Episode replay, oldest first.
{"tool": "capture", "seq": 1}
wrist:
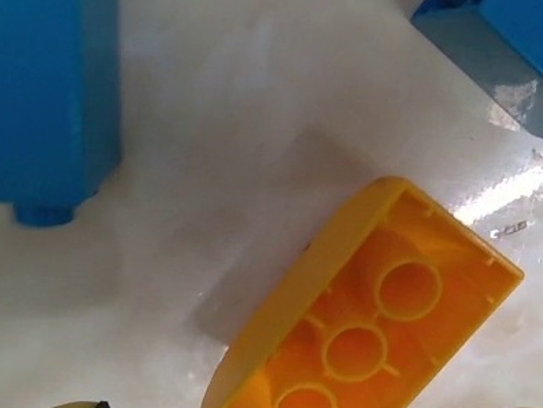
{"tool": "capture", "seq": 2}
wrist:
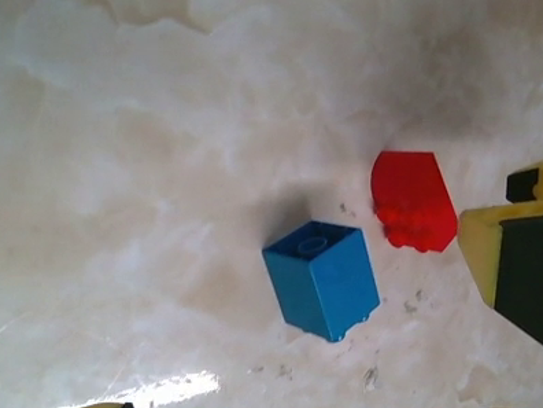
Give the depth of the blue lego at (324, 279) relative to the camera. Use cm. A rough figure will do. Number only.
21
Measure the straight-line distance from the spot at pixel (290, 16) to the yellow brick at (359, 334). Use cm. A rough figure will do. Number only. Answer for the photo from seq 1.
6
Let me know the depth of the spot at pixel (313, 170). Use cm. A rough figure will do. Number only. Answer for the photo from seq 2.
25
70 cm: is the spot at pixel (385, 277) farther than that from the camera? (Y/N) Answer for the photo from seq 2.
N
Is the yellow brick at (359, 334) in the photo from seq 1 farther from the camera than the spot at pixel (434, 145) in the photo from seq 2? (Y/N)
N
